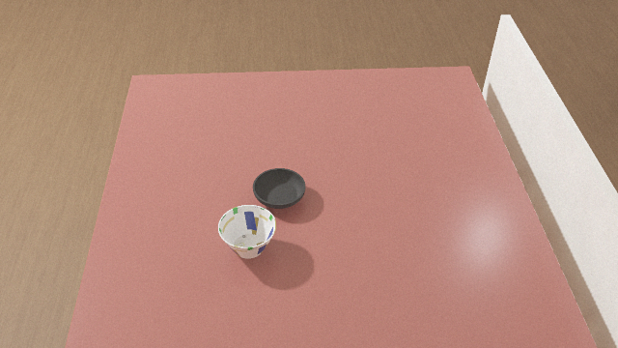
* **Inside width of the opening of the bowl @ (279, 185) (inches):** 3.5 inches
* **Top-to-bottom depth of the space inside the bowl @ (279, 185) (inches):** 0.8 inches
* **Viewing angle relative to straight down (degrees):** 47 deg
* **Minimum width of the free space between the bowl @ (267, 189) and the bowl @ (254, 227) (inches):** 1.5 inches
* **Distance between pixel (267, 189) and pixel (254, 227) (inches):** 4.0 inches
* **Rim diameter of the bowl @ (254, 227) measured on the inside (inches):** 3.6 inches
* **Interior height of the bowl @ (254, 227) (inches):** 1.9 inches
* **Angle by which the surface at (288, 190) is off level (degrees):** 0 deg
